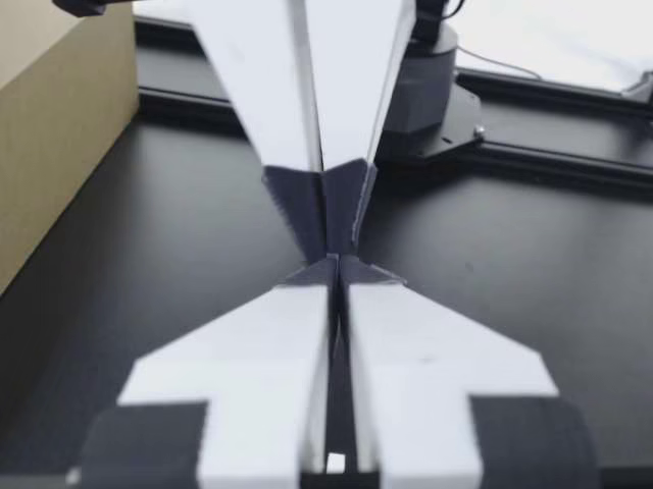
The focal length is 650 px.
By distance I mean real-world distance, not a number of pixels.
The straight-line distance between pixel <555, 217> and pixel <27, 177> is 406 millimeters.
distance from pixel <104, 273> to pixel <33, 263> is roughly 47 millimeters
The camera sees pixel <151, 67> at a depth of 664 millimeters.
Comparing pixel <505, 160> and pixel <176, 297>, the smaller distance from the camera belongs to pixel <176, 297>.
